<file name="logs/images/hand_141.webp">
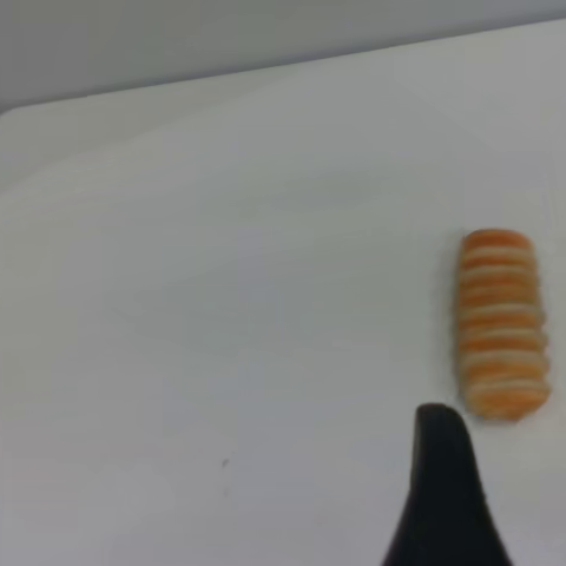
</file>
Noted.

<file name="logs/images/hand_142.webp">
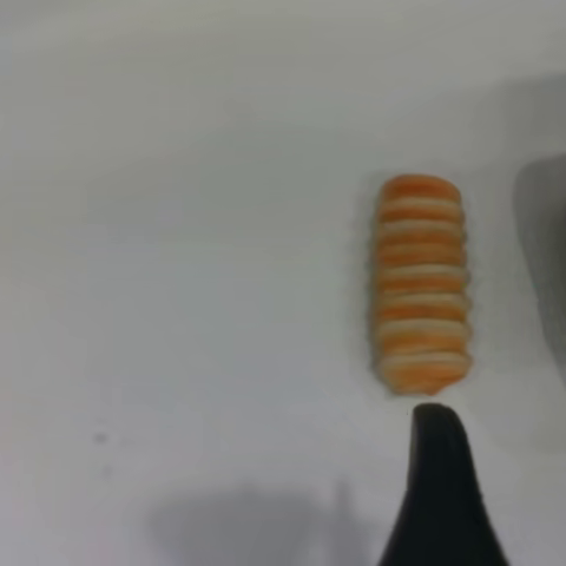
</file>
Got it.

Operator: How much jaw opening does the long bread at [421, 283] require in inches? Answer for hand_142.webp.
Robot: 2.4 inches.
